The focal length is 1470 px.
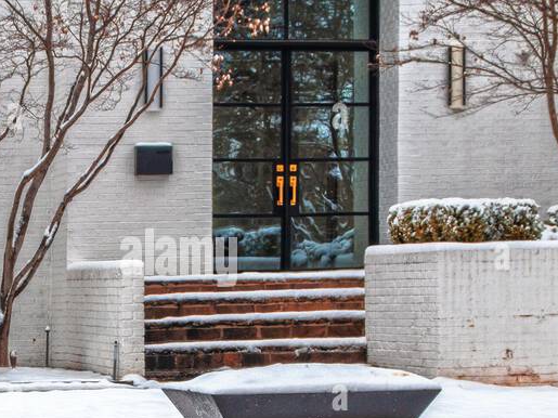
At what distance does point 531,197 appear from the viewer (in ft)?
50.3

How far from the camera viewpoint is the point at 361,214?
15.9m

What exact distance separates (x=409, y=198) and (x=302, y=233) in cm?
130

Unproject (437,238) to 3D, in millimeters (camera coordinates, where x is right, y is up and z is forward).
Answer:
(1369, -263, 12885)

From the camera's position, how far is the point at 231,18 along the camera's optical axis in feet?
47.3

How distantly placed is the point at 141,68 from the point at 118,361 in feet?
10.7

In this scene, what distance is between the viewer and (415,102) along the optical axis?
15175 millimetres

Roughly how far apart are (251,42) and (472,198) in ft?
9.17

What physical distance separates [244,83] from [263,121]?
45 cm

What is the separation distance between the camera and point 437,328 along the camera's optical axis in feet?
40.3

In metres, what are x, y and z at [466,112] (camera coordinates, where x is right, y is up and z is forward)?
(1.89, 0.97, 15.10)

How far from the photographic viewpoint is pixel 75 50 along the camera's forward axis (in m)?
14.2

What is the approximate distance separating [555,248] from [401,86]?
329 cm

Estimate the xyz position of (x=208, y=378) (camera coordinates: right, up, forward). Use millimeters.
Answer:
(-255, -616, 5309)

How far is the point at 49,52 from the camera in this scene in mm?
13391

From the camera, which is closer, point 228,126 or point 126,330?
point 126,330

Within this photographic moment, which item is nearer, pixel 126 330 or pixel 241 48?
pixel 126 330

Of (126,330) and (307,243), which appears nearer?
(126,330)

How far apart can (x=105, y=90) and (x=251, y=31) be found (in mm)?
1773

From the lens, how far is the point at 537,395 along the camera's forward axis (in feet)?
37.7

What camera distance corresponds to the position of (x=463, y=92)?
49.5 ft
